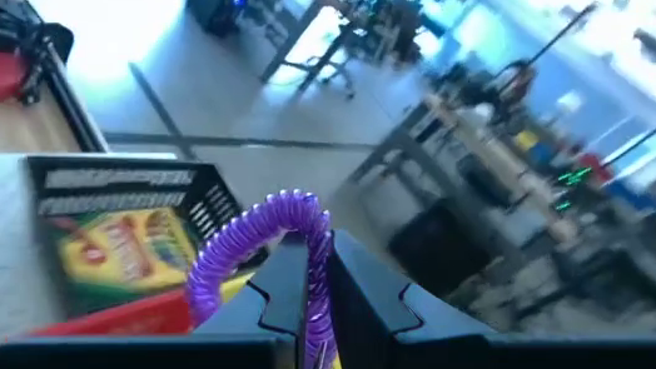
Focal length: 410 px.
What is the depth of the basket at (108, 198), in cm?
28.8
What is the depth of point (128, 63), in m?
2.315
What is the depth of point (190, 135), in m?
2.148
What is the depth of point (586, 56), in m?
3.420
